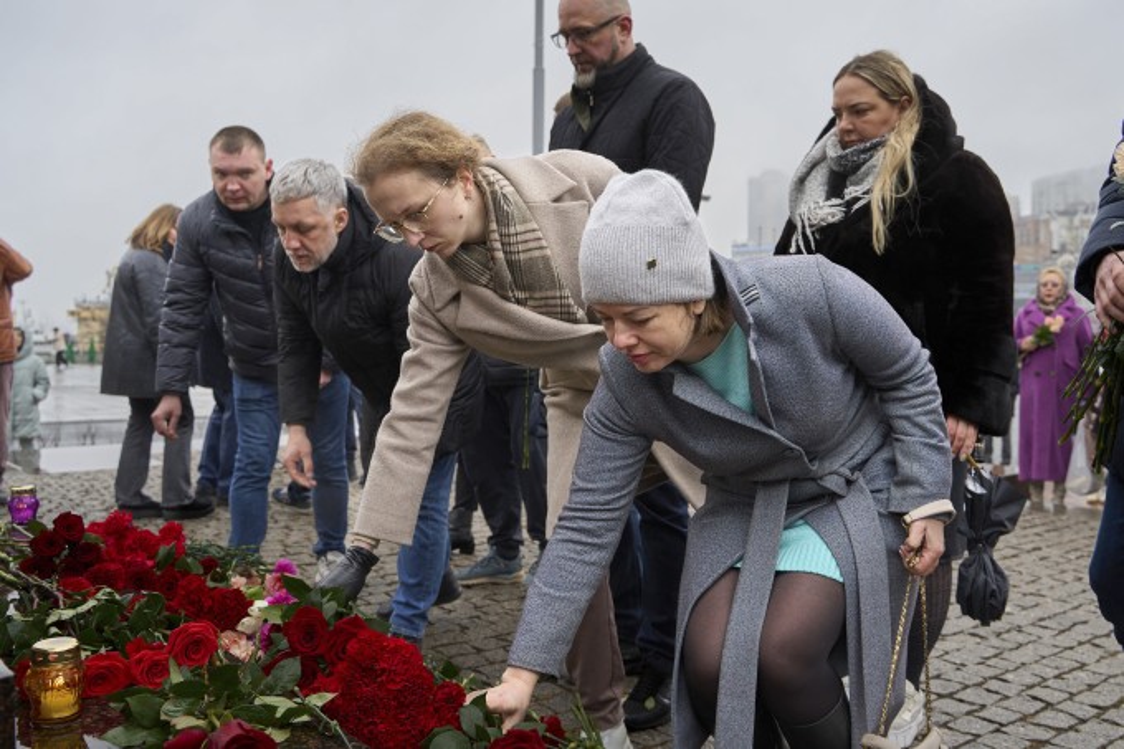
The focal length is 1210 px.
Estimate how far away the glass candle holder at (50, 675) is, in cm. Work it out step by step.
Endpoints: (53, 637), (53, 724)
Actual size ≈ 15.3 cm
Size in pixels = 724 − 637 = 87 px
Distance from the camera = focal length × actual size / size in pixels = 1210 × 15.3 / 87 = 212.8 cm
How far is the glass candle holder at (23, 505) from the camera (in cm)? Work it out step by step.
Endpoints: (23, 485), (23, 526)
Actual size ≈ 13.2 cm
Size in pixels = 526 − 485 = 41 px
Distance from the camera = focal length × actual size / size in pixels = 1210 × 13.2 / 41 = 389.6 cm
